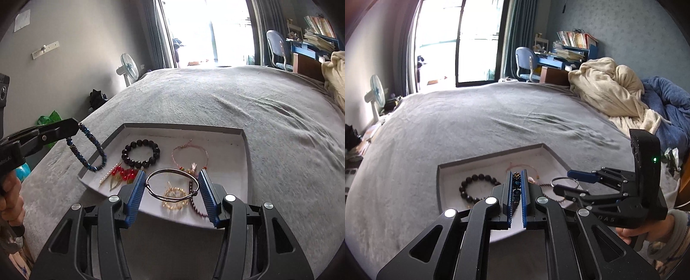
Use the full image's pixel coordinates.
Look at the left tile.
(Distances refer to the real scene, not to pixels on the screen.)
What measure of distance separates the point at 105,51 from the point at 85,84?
57.8 cm

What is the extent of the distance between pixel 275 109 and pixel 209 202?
1.323 feet

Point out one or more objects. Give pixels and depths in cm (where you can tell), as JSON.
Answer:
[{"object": "tray", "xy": [244, 151], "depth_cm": 20.9}, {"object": "blue beaded bracelet", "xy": [90, 148]}, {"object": "metal bangle", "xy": [170, 185]}]

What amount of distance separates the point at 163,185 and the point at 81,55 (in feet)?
5.649

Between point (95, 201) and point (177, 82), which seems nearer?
point (95, 201)

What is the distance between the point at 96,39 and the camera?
1.130 metres

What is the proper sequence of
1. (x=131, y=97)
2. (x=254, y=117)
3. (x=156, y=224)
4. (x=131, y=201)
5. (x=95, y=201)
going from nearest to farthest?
(x=131, y=201)
(x=156, y=224)
(x=95, y=201)
(x=254, y=117)
(x=131, y=97)

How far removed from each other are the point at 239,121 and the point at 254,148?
0.337ft

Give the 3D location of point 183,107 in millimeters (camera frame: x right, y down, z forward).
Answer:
(40, -110, 415)

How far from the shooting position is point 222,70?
70.2cm

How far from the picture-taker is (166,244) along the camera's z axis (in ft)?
0.450

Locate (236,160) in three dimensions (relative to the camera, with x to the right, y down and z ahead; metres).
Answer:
(0.121, 0.034, 0.221)

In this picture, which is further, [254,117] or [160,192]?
[254,117]

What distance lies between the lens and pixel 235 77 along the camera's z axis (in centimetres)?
58.3

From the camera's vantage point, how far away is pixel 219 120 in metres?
0.329

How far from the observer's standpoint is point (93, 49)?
1.167 metres

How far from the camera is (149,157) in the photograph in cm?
26.9

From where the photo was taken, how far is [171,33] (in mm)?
2090
